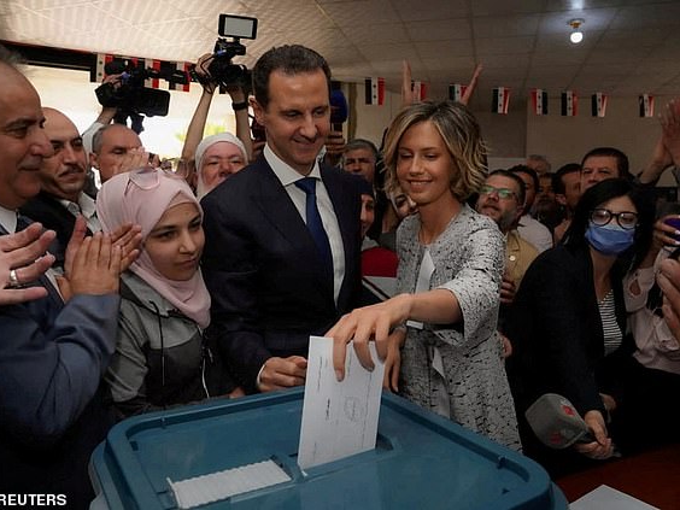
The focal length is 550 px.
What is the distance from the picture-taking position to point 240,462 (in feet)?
2.51

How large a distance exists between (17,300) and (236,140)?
7.00 feet

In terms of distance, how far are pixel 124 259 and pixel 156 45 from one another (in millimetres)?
5992

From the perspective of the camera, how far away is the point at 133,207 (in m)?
1.41

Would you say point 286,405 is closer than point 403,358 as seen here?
Yes

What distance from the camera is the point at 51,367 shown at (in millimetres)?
880

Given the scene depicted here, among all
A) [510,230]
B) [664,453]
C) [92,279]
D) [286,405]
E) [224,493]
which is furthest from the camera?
[510,230]

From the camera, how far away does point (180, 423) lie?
34.2 inches

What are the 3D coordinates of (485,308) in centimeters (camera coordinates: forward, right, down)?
(110, 29, 11)

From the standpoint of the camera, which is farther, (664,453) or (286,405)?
(664,453)

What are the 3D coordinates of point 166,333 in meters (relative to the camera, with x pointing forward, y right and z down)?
(1.34, -0.43, 0.19)

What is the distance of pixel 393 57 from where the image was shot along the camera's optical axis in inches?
276

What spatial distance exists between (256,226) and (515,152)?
1084 centimetres

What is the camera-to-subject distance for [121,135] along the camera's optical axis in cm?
266

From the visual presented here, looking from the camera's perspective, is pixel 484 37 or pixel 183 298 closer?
pixel 183 298

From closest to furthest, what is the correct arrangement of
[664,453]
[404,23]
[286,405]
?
[286,405] → [664,453] → [404,23]

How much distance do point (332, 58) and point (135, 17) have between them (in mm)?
2578

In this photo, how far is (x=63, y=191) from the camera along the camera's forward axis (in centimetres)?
200

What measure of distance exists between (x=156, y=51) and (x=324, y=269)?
6.17m

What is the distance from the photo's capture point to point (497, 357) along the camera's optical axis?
139 centimetres

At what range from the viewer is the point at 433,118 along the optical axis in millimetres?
1322

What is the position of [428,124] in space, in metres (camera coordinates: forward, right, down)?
(1.32, 0.21, -0.31)

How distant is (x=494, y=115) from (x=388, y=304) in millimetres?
11427
